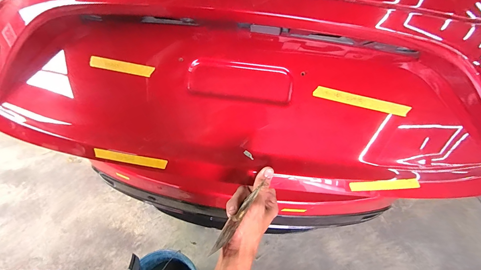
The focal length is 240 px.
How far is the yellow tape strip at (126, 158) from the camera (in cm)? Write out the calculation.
Edges: (94, 152), (166, 165)
Actual span ≈ 13.1 cm
Apparent span = √((166 − 94)² + (165 − 152)²) = 73 px
Distance from the camera = focal length × actual span / apparent span = 240 × 13.1 / 73 = 43.1 cm
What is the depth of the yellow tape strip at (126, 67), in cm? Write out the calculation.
Edges: (89, 60), (152, 72)
Actual span ≈ 11.3 cm
Apparent span = √((152 − 89)² + (72 − 60)²) = 64 px
Distance from the camera = focal length × actual span / apparent span = 240 × 11.3 / 64 = 42.4 cm
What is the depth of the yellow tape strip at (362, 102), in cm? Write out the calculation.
Edges: (314, 91), (408, 112)
Actual span ≈ 16.5 cm
Apparent span = √((408 − 314)² + (112 − 91)²) = 96 px
Distance from the camera = focal length × actual span / apparent span = 240 × 16.5 / 96 = 41.2 cm
